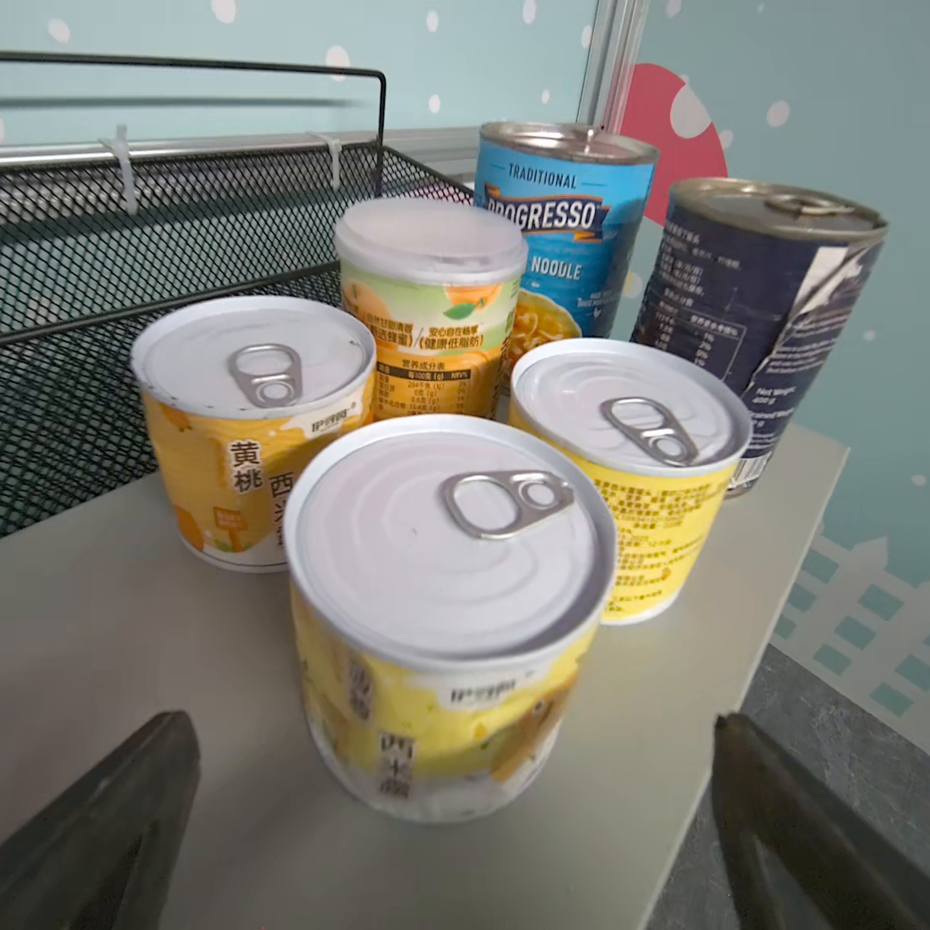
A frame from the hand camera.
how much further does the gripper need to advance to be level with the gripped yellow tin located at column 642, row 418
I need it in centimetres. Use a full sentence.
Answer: Counting only the direction the gripper points, the gripped yellow tin located at column 642, row 418 is ahead of the jaw tips by 8.5 centimetres.
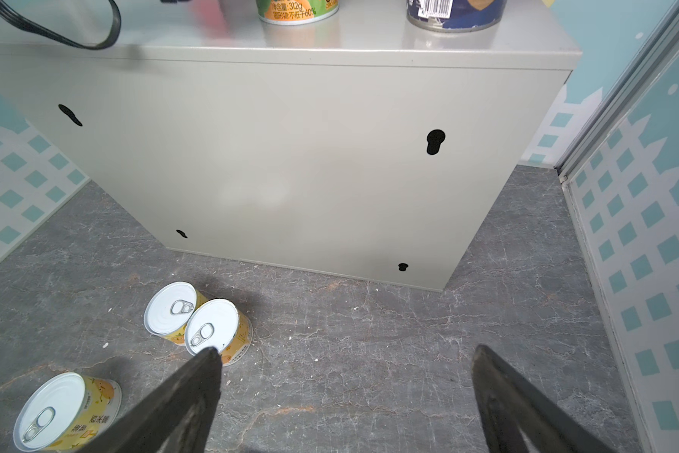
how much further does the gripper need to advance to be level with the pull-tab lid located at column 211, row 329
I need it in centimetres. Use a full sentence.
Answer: Counting only the direction the gripper points, the pull-tab lid located at column 211, row 329 is ahead of the jaw tips by 19.7 centimetres.
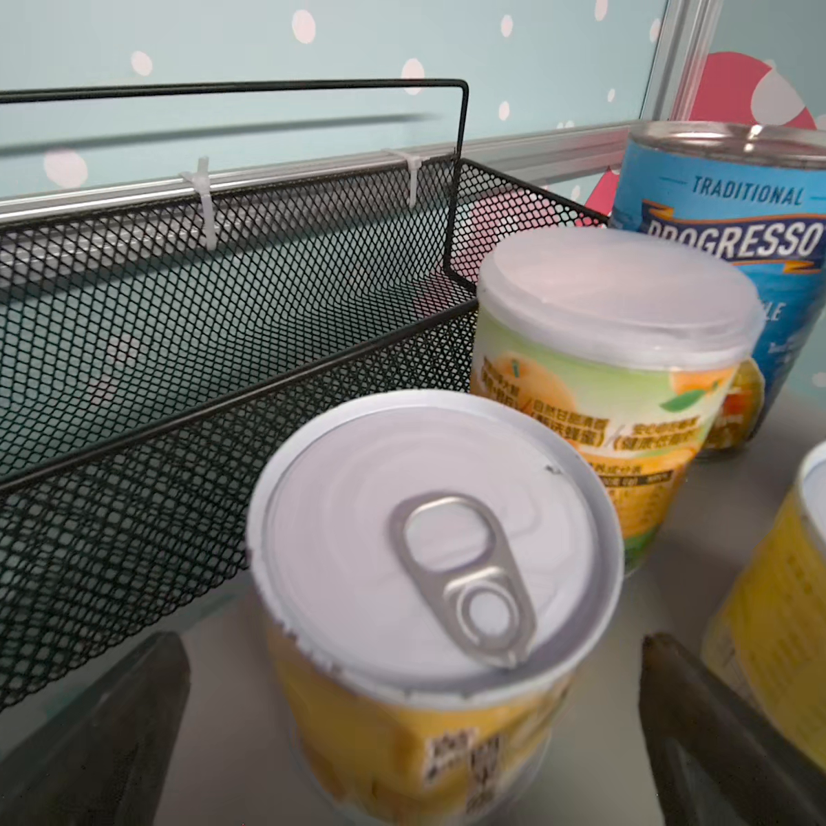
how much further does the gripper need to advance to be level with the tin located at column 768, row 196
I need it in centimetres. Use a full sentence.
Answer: Counting only the direction the gripper points, the tin located at column 768, row 196 is ahead of the jaw tips by 9.0 centimetres.
